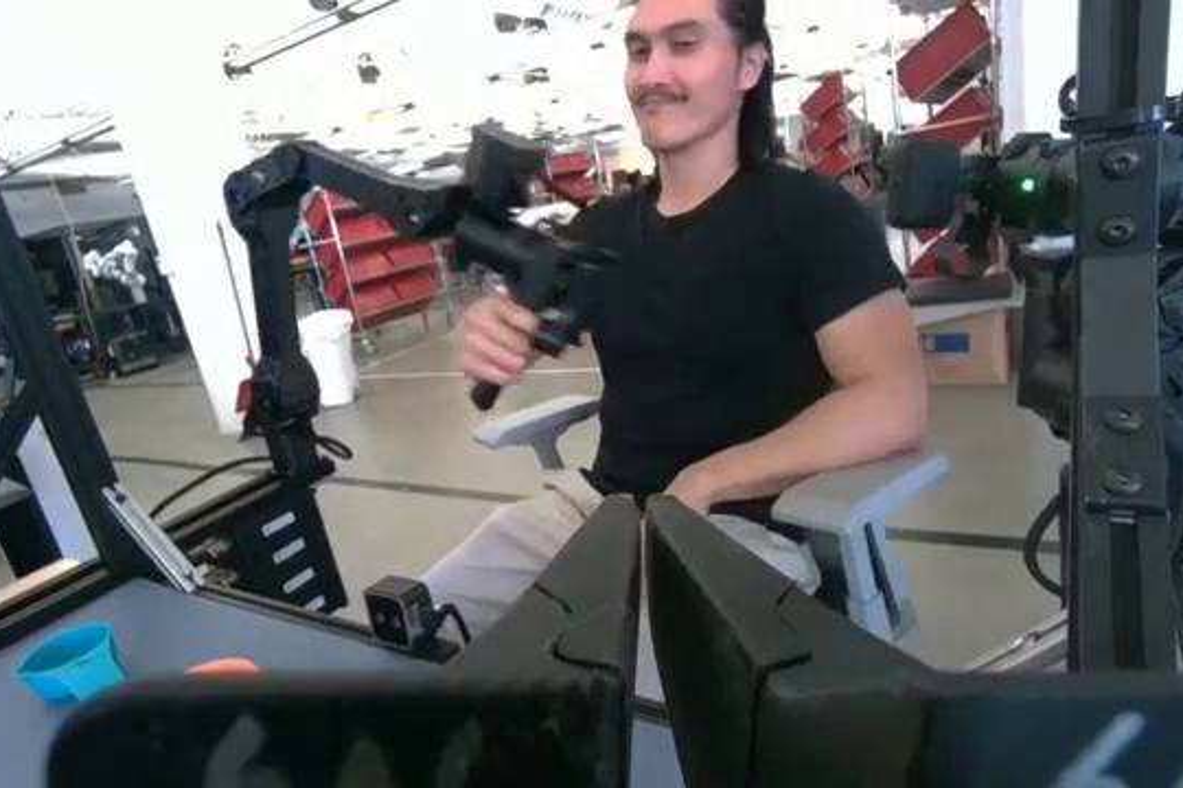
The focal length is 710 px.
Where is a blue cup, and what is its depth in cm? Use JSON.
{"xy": [71, 668], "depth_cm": 54.4}
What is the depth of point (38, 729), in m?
0.537
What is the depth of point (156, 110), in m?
3.458
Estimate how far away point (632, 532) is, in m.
0.090
